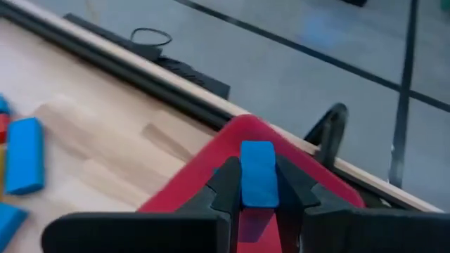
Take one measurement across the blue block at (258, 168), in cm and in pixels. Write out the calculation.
Real size ≈ 2.8 cm
Endpoints: (257, 141), (260, 206)
Size in the image = √((260 - 257)² + (206 - 141)²) = 65 px
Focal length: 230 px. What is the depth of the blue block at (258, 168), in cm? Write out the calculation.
Distance = focal length · real size / size in the image = 230 · 2.8 / 65 = 9.9 cm
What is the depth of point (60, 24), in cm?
31.1
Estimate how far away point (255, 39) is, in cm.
172.3
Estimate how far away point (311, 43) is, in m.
1.759
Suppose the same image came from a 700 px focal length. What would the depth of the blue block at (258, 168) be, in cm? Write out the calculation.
Distance = focal length · real size / size in the image = 700 · 2.8 / 65 = 30.2 cm
